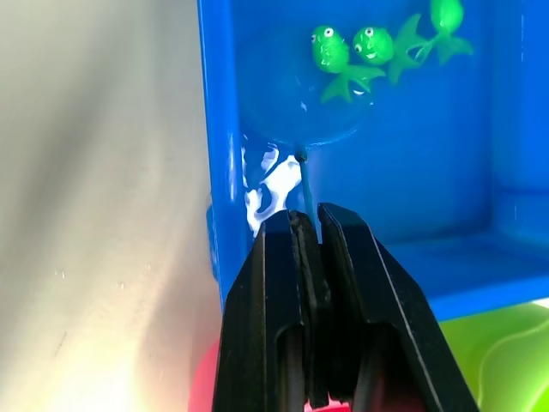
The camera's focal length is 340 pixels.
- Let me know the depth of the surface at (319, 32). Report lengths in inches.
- It's roughly 6.7in from the lens.
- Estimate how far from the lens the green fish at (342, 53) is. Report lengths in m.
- 0.172m from the camera.
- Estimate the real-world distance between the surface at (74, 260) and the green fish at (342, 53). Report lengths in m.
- Somewhere around 0.184m.
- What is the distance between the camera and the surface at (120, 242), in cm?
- Roughly 19.0cm.
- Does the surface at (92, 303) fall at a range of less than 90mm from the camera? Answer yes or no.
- no
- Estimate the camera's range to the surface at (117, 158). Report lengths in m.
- Somewhere near 0.185m.
